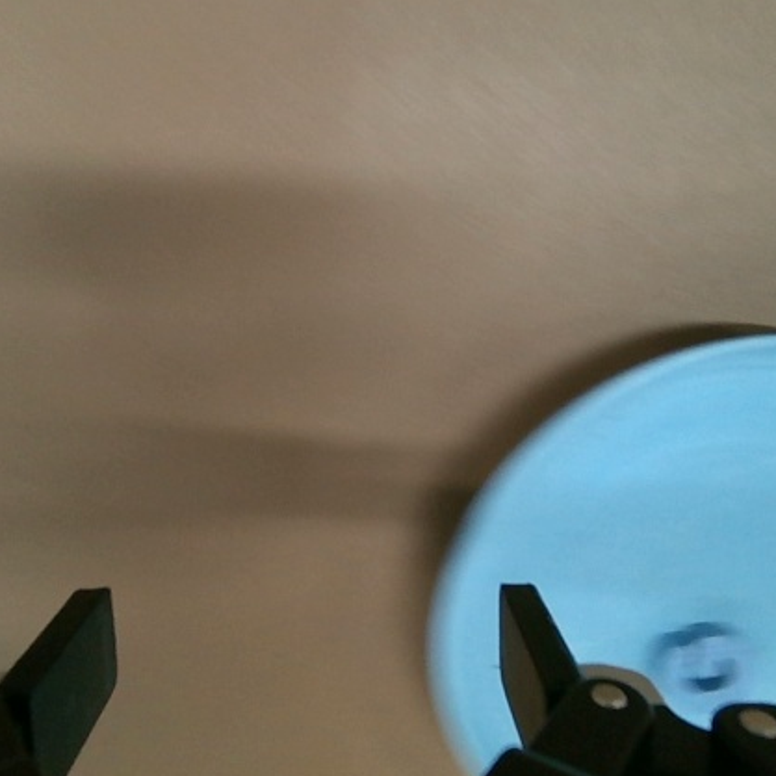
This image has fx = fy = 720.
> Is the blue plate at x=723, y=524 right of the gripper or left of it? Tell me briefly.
Right.
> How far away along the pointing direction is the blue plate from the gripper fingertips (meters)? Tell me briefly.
Around 0.072m to go.
